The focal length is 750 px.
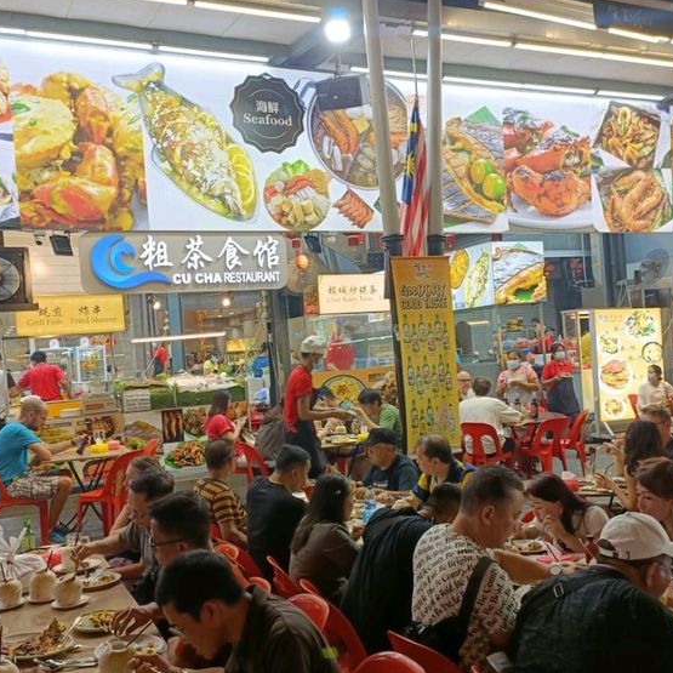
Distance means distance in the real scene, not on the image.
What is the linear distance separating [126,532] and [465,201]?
559cm

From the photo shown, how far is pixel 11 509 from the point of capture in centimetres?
879

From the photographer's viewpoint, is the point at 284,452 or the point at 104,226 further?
the point at 104,226

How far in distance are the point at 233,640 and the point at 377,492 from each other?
3.37m

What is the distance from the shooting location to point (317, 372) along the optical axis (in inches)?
431

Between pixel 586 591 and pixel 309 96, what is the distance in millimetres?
6551

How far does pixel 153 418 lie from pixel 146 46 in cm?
404

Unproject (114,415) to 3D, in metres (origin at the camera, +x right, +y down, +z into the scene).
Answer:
(-2.67, 0.95, 8.99)

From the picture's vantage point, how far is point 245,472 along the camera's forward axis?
894 centimetres

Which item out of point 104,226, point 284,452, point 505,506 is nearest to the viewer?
point 505,506

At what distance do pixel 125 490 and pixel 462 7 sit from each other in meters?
5.76

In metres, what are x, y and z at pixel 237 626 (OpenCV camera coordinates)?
(-0.28, 0.81, 2.08)

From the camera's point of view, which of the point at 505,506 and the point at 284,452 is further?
the point at 284,452

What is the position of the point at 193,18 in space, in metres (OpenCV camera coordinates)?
(-1.47, -3.25, 7.70)

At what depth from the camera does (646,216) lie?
9.63 metres

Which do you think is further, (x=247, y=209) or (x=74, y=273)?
(x=74, y=273)

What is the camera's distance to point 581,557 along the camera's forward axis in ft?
12.3

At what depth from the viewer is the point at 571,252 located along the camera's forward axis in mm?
20246

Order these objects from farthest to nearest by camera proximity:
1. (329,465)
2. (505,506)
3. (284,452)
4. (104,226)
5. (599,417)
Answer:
(599,417), (329,465), (104,226), (284,452), (505,506)

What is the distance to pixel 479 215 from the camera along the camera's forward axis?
28.3ft

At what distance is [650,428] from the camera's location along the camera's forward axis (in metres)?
5.13

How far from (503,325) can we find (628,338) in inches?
266

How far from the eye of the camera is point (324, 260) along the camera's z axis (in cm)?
1600
